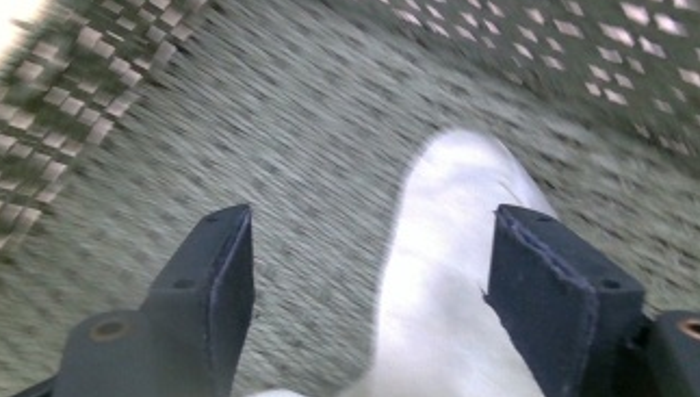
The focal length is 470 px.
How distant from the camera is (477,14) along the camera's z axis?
0.616ft

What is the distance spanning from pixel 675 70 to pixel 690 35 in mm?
16

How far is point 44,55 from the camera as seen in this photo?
182 millimetres

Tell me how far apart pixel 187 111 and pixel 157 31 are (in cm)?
4.1

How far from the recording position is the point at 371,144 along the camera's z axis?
0.205 meters

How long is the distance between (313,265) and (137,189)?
0.094 meters

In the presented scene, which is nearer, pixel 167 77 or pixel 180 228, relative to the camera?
pixel 180 228

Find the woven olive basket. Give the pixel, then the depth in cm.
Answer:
[306,126], 21.3 cm

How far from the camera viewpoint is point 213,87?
22.9cm

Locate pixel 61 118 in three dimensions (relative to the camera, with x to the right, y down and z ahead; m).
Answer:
(-0.128, -0.036, 0.203)

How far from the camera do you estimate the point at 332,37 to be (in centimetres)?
22.6

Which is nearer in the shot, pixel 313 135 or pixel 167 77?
pixel 313 135

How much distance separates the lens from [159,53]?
0.757ft

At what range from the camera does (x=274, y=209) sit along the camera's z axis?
0.667 ft

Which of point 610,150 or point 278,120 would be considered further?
point 278,120

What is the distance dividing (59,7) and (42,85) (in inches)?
1.27

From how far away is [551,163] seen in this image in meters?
0.189

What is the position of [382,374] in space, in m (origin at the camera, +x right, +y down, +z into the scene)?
(0.011, 0.062, 0.164)
